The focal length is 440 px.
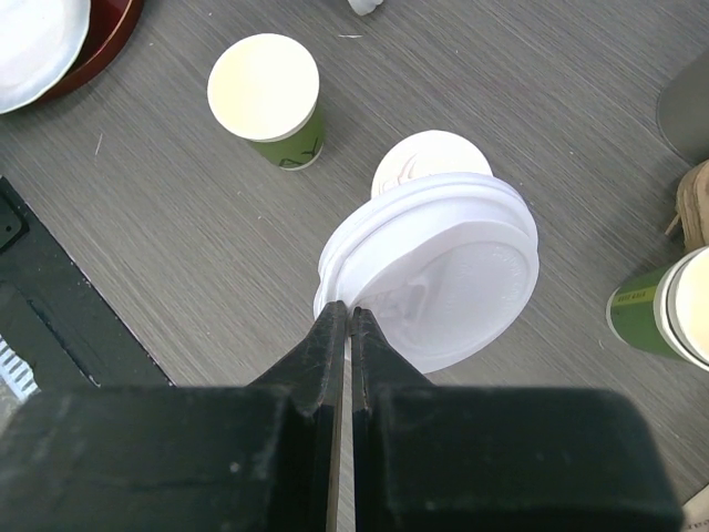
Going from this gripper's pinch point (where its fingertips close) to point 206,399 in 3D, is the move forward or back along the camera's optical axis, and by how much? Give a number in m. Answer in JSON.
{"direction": "back", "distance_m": 0.115}

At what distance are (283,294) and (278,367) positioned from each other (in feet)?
1.111

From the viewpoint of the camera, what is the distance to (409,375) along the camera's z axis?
0.283 feet

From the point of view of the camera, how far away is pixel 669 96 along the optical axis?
401 millimetres

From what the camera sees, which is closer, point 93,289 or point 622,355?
point 622,355

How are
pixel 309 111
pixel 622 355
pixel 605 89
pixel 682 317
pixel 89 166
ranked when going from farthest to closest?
1. pixel 89 166
2. pixel 605 89
3. pixel 622 355
4. pixel 309 111
5. pixel 682 317

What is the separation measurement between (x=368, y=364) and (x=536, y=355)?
350 millimetres

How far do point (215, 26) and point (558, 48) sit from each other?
1.193 ft

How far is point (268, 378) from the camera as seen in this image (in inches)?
3.34

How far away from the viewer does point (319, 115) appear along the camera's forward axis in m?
0.386

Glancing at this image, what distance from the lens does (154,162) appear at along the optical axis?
456 mm

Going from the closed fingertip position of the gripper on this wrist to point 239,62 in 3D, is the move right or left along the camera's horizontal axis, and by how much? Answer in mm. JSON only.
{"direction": "left", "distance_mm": 90}

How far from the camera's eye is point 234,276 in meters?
0.431

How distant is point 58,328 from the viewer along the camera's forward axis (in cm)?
43.8

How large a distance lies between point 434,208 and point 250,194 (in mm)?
339

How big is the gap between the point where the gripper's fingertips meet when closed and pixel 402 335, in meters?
0.023

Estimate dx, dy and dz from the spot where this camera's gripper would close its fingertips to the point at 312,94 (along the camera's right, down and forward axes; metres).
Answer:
(-0.031, -0.149, 0.183)

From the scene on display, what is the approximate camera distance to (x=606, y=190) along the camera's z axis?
1.346 feet

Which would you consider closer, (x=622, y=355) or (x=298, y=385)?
(x=298, y=385)

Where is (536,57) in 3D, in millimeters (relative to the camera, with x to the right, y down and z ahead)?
(182, -211, 435)

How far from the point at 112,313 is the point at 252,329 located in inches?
5.78

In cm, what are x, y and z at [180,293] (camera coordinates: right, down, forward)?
(-17.7, 2.8, 43.3)

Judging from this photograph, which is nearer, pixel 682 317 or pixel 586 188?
pixel 682 317

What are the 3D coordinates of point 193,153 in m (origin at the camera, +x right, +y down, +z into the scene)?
(-0.171, -0.117, 0.453)

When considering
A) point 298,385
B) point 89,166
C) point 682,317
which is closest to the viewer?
point 298,385

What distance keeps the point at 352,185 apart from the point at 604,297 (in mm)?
259

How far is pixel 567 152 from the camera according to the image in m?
0.419
